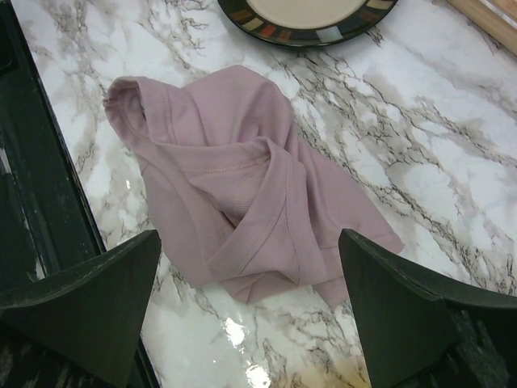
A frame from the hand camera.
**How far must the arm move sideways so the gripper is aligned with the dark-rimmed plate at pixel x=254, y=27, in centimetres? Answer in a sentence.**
Relative to the jaws, the side-to-side position of the dark-rimmed plate is 0.1 cm to the right.

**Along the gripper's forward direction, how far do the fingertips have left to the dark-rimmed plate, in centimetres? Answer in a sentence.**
The forward offset of the dark-rimmed plate from the gripper's fingertips along the tool axis is 28.7 cm.

